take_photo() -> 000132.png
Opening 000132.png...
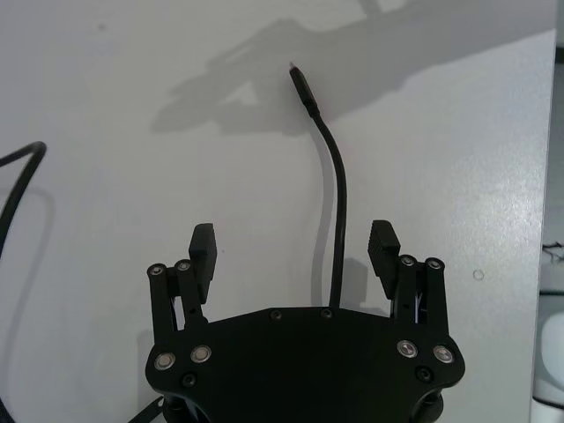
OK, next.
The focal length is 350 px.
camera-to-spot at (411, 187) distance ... 21 cm
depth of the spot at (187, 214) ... 25 cm
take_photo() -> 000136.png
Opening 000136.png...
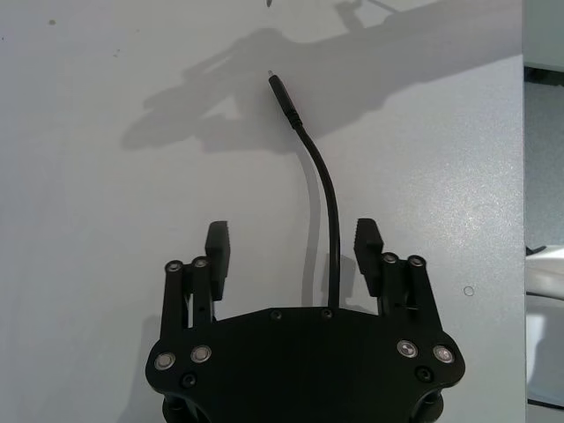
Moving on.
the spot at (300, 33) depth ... 25 cm
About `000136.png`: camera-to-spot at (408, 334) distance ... 11 cm
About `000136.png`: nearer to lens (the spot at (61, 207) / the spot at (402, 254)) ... The spot at (402, 254)
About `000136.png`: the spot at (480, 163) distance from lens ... 21 cm
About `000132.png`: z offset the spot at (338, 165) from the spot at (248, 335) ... 12 cm
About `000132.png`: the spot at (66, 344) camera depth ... 24 cm
